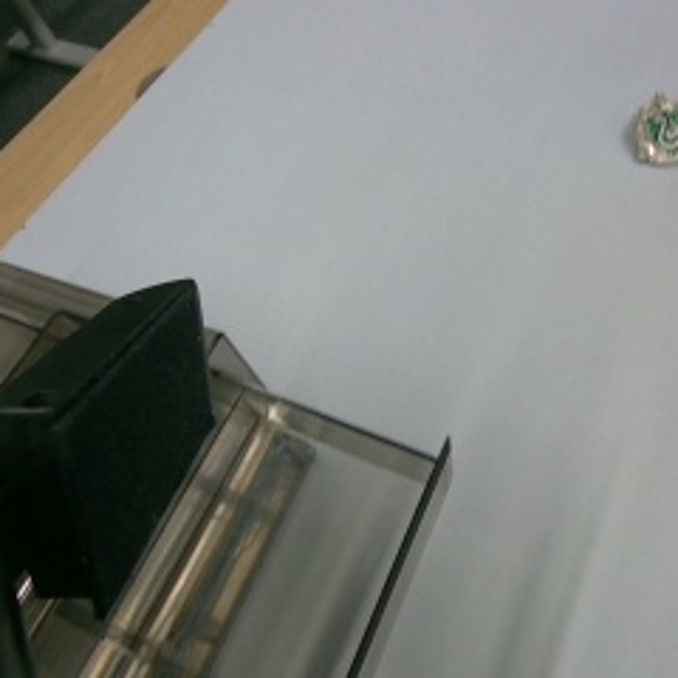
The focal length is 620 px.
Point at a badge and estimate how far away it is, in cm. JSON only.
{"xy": [668, 131], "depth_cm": 31.8}
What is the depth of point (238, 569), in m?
0.23
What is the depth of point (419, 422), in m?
0.27
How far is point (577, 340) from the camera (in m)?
0.28
